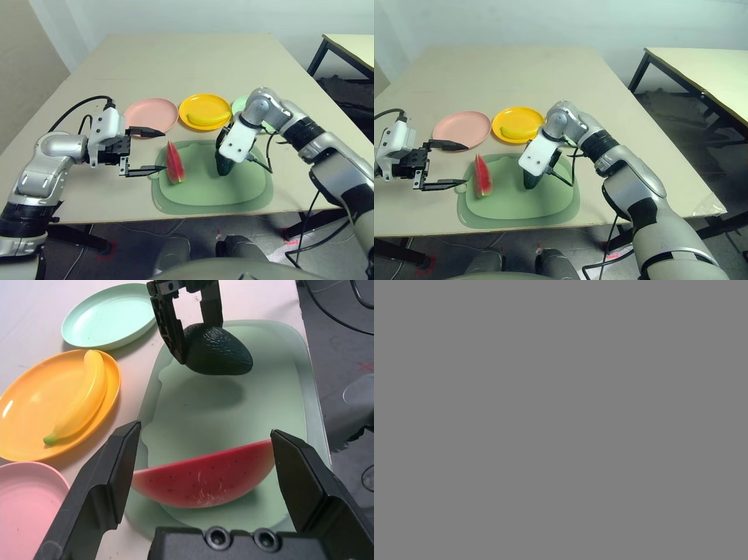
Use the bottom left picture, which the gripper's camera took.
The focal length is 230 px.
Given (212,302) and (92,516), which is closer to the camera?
(92,516)

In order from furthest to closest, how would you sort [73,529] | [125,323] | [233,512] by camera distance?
[125,323] → [233,512] → [73,529]

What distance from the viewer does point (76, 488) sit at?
2.97 inches

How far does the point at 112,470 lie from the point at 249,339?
307 mm

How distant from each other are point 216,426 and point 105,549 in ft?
0.54

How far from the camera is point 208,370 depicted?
0.27 m

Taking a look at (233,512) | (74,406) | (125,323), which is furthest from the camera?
(125,323)

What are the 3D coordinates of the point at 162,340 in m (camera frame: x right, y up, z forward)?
(-0.038, 0.130, 0.370)

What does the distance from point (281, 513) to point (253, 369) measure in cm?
18.0

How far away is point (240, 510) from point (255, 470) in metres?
0.06

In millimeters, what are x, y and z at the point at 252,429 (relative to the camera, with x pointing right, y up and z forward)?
(72, -9, 254)

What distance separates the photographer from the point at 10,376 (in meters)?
0.41

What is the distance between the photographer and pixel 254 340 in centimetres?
32.8

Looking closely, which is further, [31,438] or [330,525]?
[31,438]

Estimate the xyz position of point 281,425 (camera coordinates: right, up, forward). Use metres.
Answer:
(0.102, -0.004, 0.246)

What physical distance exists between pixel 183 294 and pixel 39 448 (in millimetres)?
362

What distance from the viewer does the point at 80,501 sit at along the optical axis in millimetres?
71

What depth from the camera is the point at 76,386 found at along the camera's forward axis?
344 millimetres

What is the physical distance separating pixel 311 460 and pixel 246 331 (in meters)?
0.30

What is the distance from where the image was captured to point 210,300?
0.27 meters

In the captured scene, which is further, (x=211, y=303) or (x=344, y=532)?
(x=211, y=303)

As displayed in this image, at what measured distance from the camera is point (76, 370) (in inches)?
14.37

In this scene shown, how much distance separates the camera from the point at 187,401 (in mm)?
297
